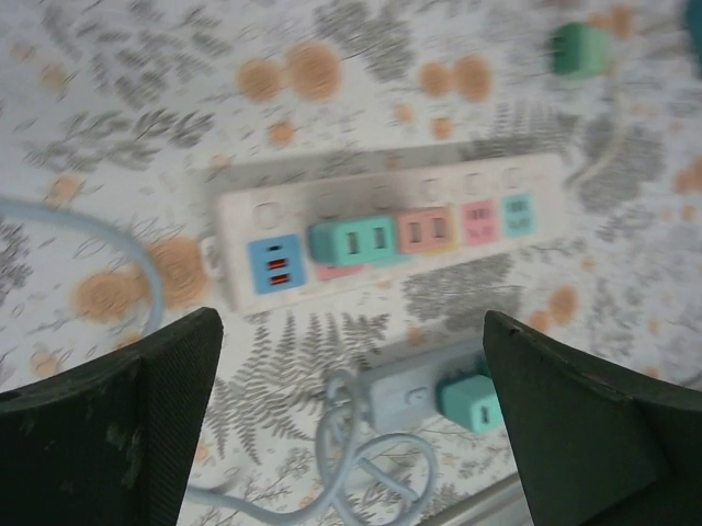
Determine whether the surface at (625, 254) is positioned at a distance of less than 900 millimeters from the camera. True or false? True
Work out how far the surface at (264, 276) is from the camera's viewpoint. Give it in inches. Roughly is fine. Depth: 11 inches.
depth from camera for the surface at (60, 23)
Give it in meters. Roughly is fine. Maybe 0.25 meters.
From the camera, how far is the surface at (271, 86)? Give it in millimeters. It's 298 millimeters away.
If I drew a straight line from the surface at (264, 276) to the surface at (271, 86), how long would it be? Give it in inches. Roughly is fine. It's about 5 inches.
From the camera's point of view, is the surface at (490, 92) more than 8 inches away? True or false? True
